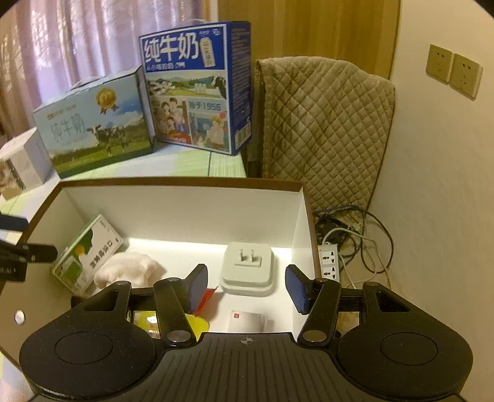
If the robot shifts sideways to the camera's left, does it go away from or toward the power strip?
away from
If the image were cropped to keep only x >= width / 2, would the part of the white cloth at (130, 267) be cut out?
yes
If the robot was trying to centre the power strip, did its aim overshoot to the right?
no
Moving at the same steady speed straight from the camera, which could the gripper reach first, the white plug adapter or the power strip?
the white plug adapter
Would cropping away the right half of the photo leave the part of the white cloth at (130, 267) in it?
yes
